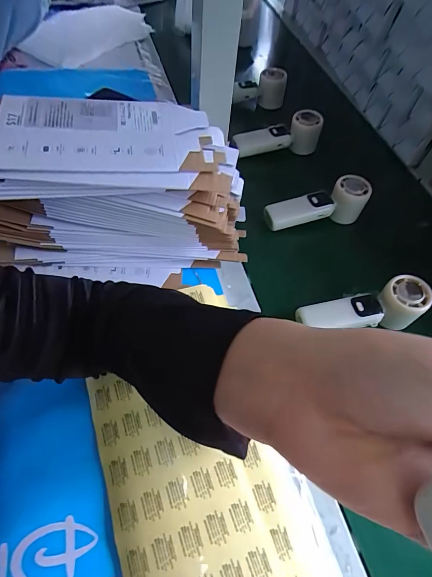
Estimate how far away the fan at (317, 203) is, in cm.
49.5
